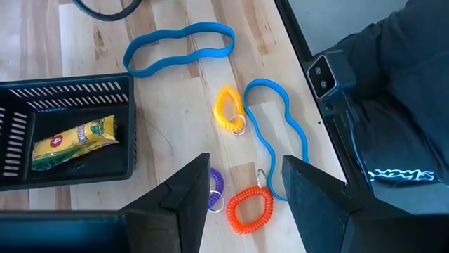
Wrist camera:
Q1. To shove the yellow packet located at [72, 143] toward the middle of the image, which side of it do you press on, left or right?
a. left b. right
A1. a. left

Q2. If the left and right halves of the photo were swapped, would the part of the black basket located at [47, 105] end up in the left half?
a. yes b. no
A2. b. no

Q3. To find the black basket located at [47, 105] in a copy of this photo flipped top-to-bottom, should you look on the left or right?
a. right b. left
A3. b. left

